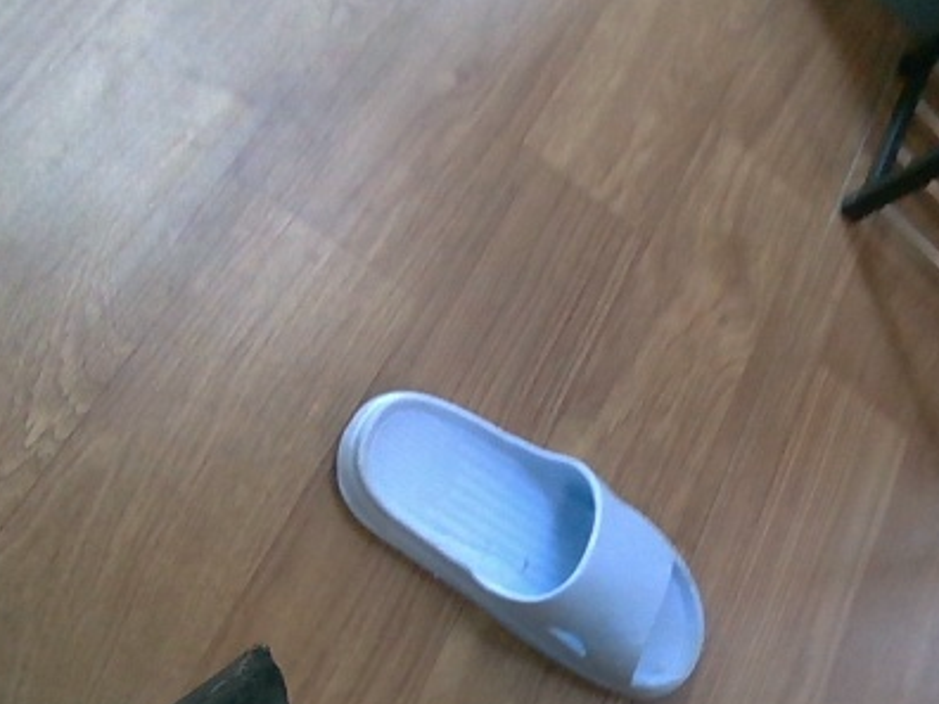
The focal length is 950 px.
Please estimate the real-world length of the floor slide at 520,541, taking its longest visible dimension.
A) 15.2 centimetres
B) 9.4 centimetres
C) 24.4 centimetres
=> C
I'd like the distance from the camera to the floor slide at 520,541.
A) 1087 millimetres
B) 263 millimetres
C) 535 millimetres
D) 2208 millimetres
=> C
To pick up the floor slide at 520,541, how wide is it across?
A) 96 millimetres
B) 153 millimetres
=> A
